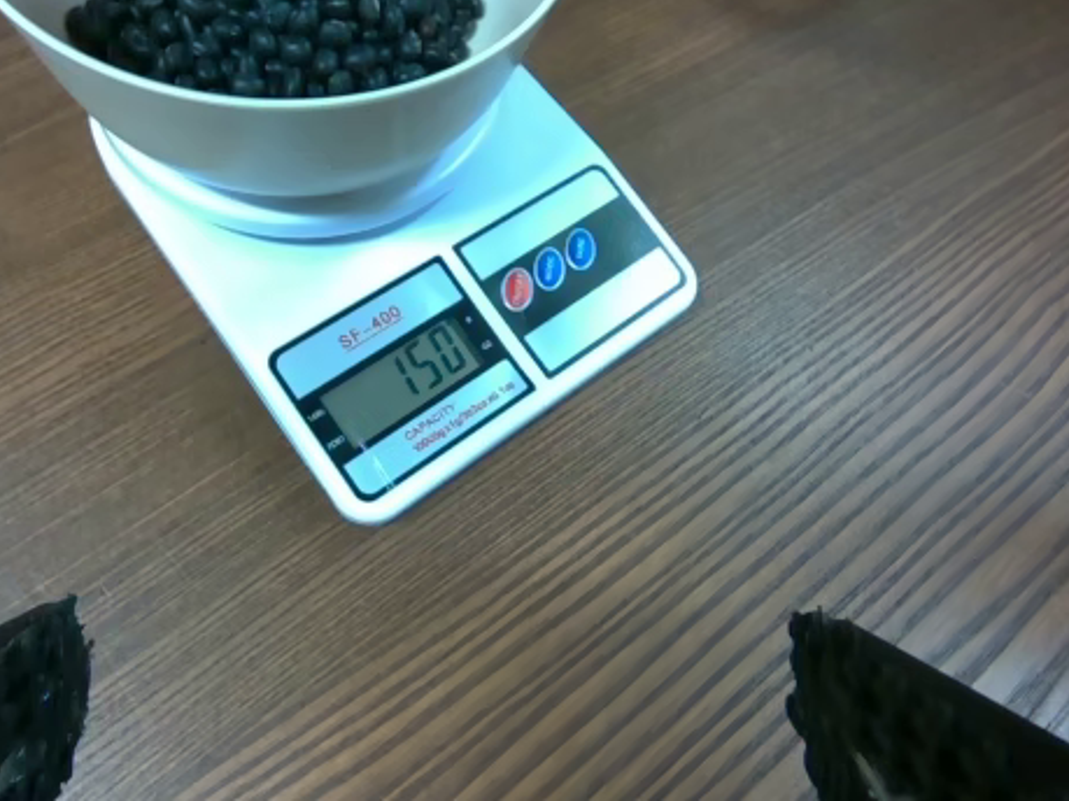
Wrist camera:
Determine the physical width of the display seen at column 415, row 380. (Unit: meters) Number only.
0.020

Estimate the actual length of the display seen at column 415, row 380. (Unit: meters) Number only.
0.051

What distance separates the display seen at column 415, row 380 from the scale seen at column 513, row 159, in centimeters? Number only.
9.2

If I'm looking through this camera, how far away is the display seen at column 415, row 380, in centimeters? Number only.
24.1

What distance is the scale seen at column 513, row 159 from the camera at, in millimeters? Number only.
271

